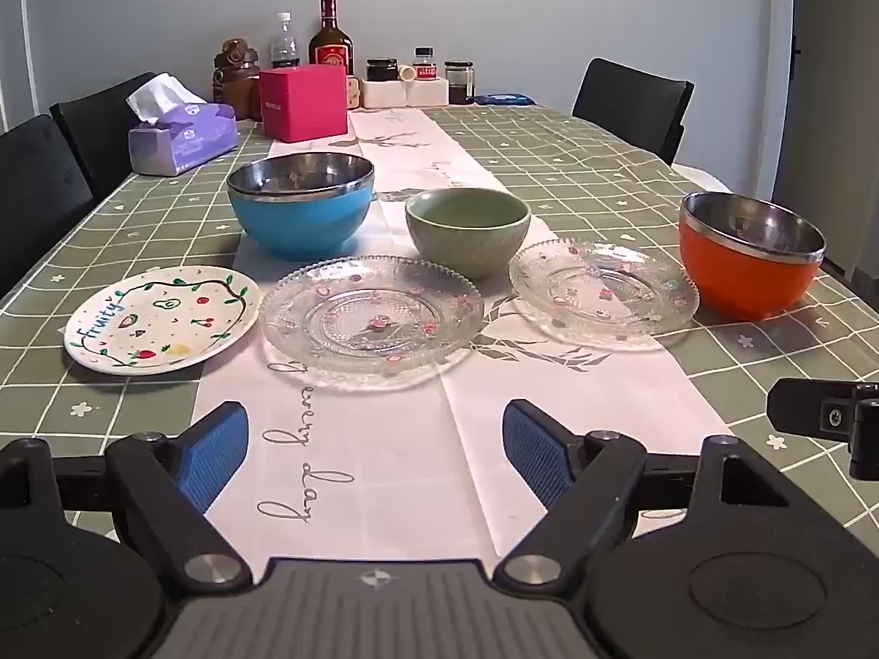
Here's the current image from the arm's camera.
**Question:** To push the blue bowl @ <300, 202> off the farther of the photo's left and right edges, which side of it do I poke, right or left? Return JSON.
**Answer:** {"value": "left"}

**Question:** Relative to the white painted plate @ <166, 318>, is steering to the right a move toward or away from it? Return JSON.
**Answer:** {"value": "away from"}

